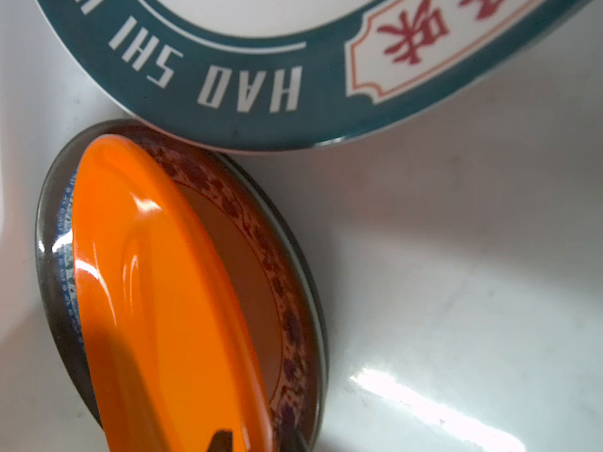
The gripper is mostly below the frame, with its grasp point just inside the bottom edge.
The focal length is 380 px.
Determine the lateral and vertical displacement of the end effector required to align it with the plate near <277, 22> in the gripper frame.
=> right by 1 cm and up by 9 cm
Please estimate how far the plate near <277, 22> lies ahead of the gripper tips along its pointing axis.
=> 5 cm
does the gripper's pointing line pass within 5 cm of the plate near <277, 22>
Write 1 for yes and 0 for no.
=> 0
